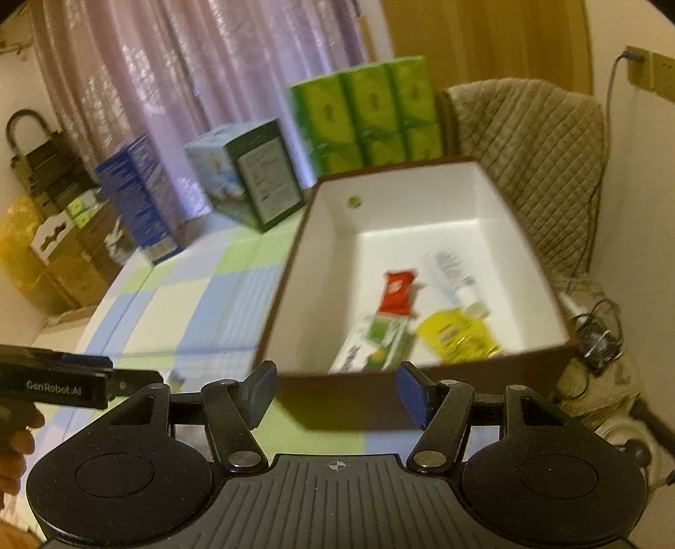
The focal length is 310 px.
the spot at 137,484 depth estimate	0.042m
range the spot at 183,215 to the spot at 172,99	0.989m
the spot at 384,118 distance from lens	0.487m
